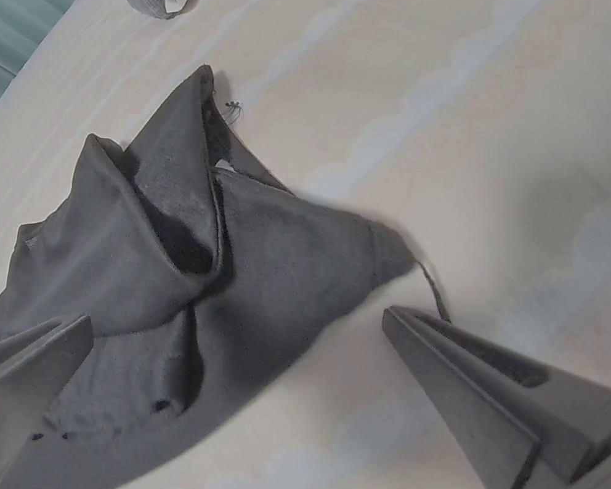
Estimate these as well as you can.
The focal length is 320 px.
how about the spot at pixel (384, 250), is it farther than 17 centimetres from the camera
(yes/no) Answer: no
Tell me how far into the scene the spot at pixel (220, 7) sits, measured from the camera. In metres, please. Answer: Around 0.197 metres.
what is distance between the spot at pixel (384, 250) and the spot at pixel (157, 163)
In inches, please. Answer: That's roughly 4.1 inches.
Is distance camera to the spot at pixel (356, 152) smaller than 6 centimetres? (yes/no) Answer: no
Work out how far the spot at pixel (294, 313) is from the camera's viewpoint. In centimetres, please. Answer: Roughly 11.0 centimetres from the viewpoint.
